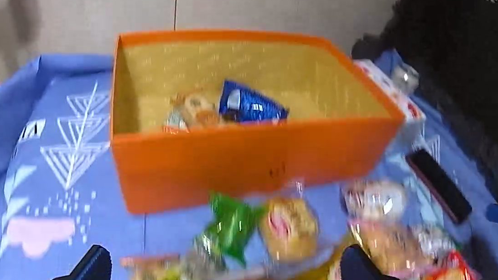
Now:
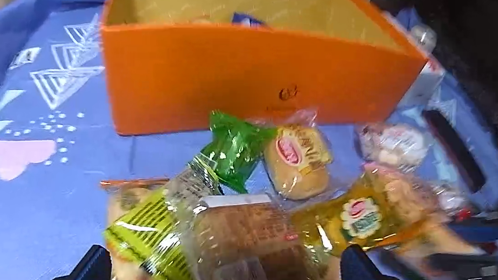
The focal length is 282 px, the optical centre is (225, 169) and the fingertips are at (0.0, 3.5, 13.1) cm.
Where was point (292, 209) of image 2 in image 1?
[284, 276]
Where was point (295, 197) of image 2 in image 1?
[287, 262]
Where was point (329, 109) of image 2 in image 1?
[316, 173]
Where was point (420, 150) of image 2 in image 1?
[400, 204]
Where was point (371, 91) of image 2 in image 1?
[354, 154]
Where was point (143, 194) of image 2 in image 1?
[159, 270]
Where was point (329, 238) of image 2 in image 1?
out of view
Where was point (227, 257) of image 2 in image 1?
out of view
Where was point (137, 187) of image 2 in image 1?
[153, 264]
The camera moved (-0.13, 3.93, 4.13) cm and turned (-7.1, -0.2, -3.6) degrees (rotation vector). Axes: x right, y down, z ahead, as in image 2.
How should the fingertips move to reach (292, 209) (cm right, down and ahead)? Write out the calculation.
Same point in image 1: (284, 276)
Lens distortion: too large to triangulate
Estimated depth: about 23.2 cm
Right of the camera = (x - centre x) * depth / focal length = (292 - 225) * 23.2 / 282 = 5.5 cm
Down from the camera = (y - centre y) * depth / focal length = (209 - 169) * 23.2 / 282 = 3.3 cm
Offset = (right, down, depth) - fingertips = (5.5, 3.3, 23.2) - (0.0, 3.5, 13.1) = (5.5, -0.2, 10.1) cm
Between the fingers? no
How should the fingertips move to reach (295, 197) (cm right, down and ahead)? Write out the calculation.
Same point in image 1: (287, 262)
Lens distortion: too large to triangulate
Estimated depth: about 23.1 cm
Right of the camera = (x - centre x) * depth / focal length = (295 - 225) * 23.1 / 282 = 5.7 cm
Down from the camera = (y - centre y) * depth / focal length = (197 - 169) * 23.1 / 282 = 2.3 cm
Offset = (right, down, depth) - fingertips = (5.7, 2.3, 23.1) - (0.0, 3.5, 13.1) = (5.7, -1.2, 10.0) cm
Between the fingers? no
